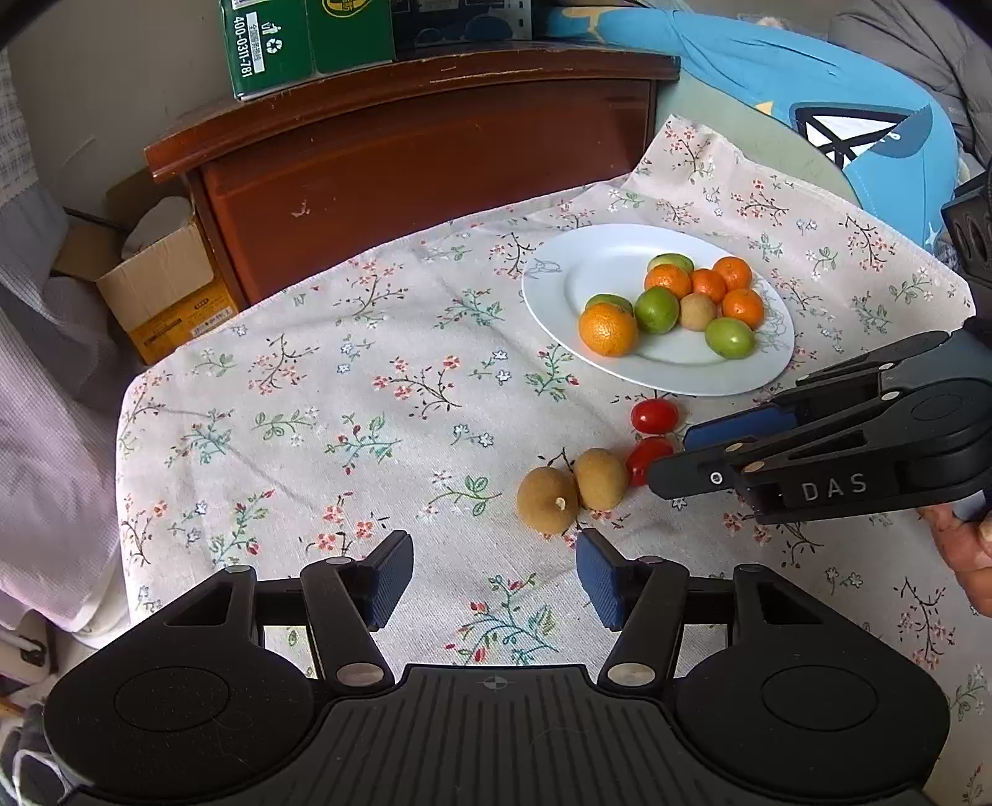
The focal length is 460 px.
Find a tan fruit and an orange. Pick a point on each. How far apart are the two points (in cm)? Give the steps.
Tan fruit: pixel (545, 493), depth ≈ 20.0 cm
Orange: pixel (607, 328), depth ≈ 25.2 cm
Difference in the image plane ≈ 9.4 cm
Depth difference = 25.2 − 20.0 = 5.2 cm
Distance = √(difference in the image plane² + depth difference²) = √(9.4² + 5.2²) = 10.7 cm
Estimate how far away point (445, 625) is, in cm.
18.4
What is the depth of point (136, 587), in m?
0.185
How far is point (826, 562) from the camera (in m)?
0.186
